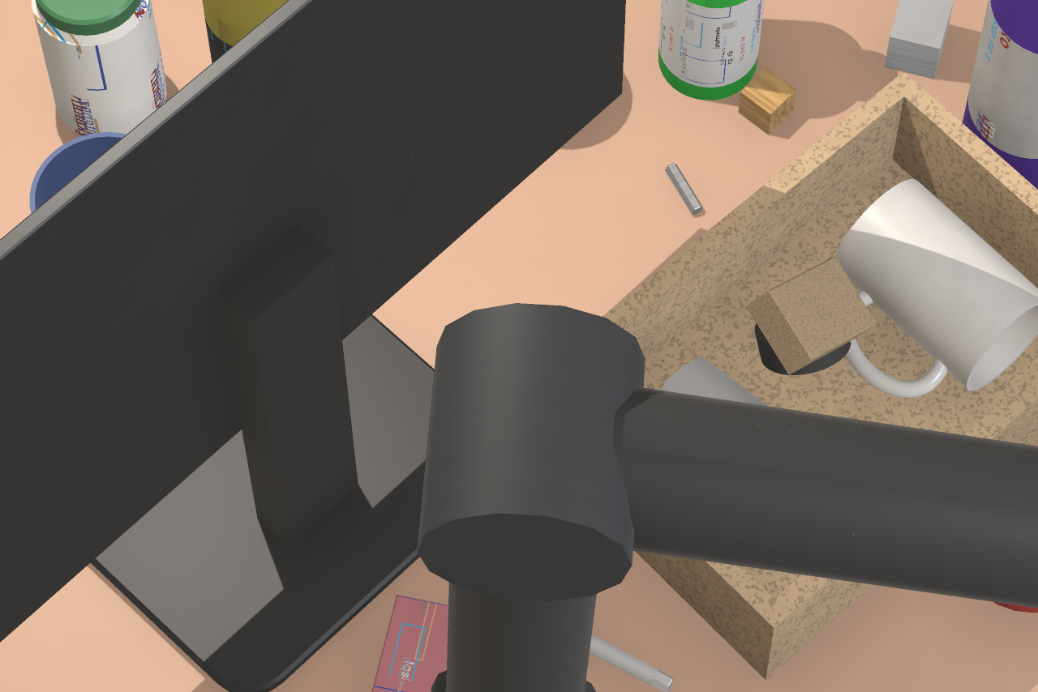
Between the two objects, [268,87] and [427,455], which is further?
[268,87]

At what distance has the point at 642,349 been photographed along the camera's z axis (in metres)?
1.952

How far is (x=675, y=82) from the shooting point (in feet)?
6.736

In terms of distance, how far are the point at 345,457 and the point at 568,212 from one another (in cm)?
23.2

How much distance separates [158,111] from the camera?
1525 mm

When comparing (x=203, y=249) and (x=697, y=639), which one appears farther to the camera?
(x=697, y=639)

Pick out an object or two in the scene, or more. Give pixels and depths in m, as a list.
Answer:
- block [919, 36]: 2.036 m

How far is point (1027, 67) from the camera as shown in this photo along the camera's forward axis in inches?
75.17

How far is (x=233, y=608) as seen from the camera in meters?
1.894

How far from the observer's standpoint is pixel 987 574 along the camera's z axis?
4.386 feet

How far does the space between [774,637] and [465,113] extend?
33.0 centimetres

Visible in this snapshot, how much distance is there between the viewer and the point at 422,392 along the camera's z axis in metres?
1.955

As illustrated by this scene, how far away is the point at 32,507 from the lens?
1.685 meters

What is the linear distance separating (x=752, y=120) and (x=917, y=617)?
33.4 centimetres

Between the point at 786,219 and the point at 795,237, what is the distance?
0.119 ft

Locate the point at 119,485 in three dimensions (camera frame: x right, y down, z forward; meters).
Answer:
(-0.205, 0.072, 1.748)

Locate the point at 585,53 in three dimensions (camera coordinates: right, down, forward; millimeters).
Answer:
(36, -158, 1838)

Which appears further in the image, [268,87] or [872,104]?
[872,104]
